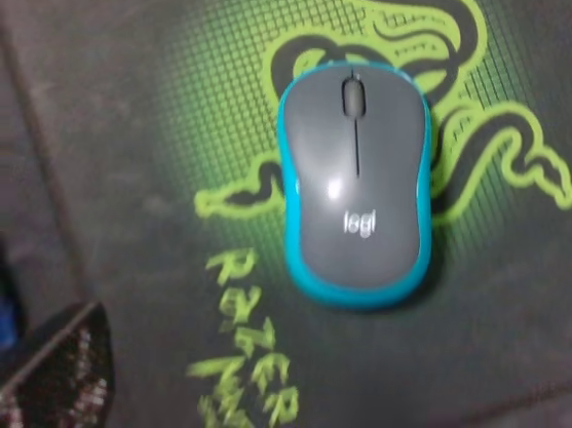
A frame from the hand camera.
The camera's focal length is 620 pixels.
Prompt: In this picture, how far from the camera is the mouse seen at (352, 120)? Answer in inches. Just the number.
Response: 8.9

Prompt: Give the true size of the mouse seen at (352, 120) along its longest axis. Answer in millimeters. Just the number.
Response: 93

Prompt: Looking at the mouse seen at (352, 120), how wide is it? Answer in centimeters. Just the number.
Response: 5.3

